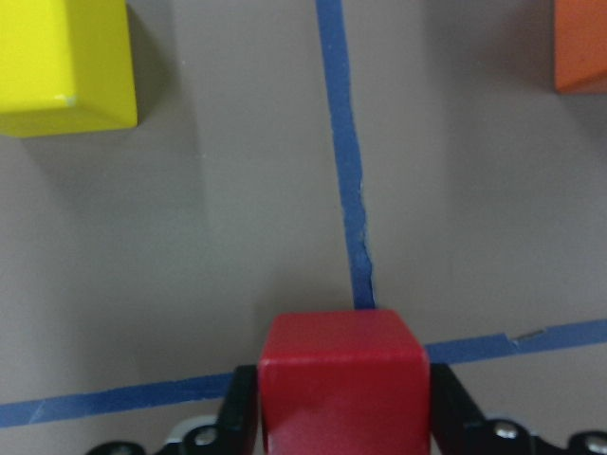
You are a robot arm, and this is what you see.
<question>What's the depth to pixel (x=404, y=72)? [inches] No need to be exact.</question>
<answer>7 inches</answer>
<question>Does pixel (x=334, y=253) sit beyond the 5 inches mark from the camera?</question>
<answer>Yes</answer>
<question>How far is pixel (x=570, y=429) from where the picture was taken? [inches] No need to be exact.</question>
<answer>7 inches</answer>
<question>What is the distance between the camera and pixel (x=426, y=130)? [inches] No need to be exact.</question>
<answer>7 inches</answer>
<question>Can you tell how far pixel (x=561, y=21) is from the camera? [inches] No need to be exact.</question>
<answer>6 inches</answer>
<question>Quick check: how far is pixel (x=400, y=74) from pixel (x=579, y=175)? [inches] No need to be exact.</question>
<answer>3 inches</answer>
